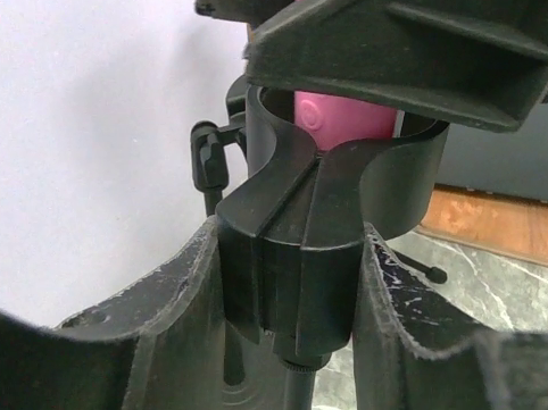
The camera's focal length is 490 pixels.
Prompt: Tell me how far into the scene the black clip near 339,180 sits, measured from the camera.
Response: That's 13.3 centimeters.

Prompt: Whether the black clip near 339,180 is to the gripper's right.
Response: Yes

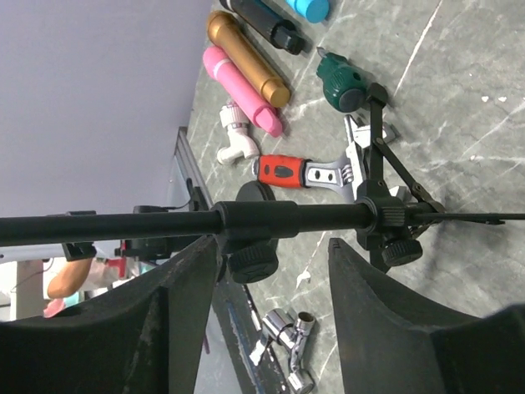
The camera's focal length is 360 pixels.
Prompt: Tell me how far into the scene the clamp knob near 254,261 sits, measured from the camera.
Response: That's 15.3 centimeters.

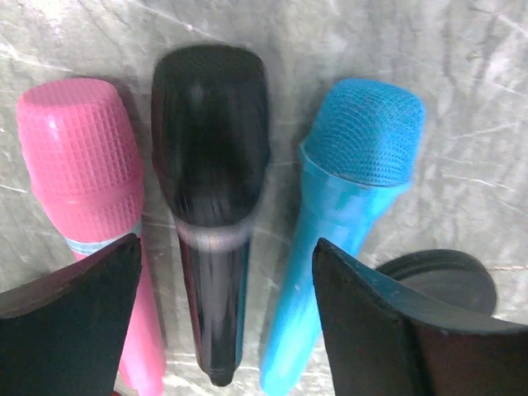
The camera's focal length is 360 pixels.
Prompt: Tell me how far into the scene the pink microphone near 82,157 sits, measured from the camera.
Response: That's 13.0 centimeters.

